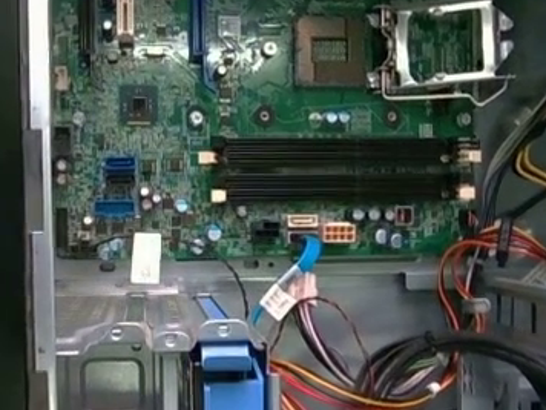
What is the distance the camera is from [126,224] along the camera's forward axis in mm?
333

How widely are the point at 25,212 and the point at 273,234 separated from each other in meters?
0.180

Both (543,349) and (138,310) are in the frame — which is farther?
(543,349)

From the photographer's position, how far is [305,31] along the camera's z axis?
35.6cm

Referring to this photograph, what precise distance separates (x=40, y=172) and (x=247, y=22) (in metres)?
0.201

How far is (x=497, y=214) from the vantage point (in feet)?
1.279

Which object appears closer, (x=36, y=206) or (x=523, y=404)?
(x=36, y=206)

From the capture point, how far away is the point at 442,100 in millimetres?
370

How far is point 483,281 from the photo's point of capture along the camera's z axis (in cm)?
35.7

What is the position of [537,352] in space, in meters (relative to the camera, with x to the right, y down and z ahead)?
(0.130, 0.073, 0.315)

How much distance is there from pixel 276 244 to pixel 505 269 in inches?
4.89

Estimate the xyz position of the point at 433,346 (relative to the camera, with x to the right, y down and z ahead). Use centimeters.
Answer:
(8.3, 7.5, 32.9)

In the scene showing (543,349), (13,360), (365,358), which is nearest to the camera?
(13,360)

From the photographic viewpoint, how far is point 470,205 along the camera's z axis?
0.376m

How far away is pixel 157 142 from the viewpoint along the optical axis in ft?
1.112

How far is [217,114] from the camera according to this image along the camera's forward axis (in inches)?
13.65

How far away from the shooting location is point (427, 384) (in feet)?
1.085

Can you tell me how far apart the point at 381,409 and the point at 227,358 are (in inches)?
5.25

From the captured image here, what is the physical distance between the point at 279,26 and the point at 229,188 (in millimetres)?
97

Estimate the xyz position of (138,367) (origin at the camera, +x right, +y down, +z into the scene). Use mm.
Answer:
(-79, 96, 349)

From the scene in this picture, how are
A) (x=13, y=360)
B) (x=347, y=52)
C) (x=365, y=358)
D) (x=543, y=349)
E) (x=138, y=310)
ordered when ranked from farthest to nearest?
(x=347, y=52)
(x=365, y=358)
(x=543, y=349)
(x=138, y=310)
(x=13, y=360)

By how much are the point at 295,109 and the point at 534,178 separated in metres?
0.133

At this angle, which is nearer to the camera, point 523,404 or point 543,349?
point 543,349
